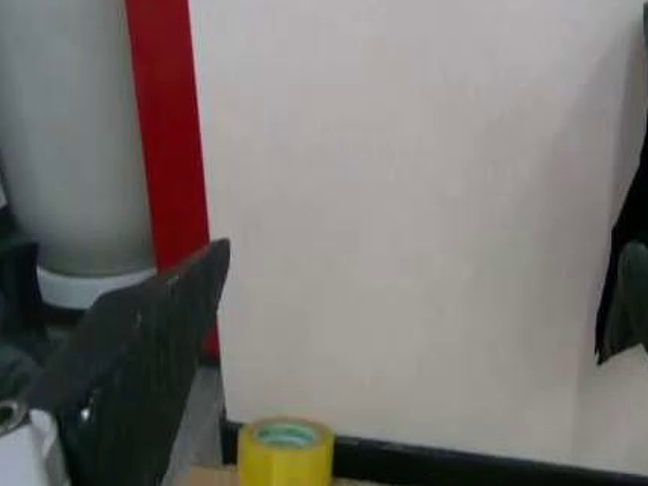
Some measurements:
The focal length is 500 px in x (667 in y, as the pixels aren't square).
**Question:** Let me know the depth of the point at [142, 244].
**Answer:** About 1016 mm.

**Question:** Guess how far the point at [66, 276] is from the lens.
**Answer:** 1044 mm, roughly.

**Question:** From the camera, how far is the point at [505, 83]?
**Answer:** 525 mm, roughly.

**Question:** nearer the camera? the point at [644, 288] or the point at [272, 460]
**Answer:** That's the point at [644, 288].

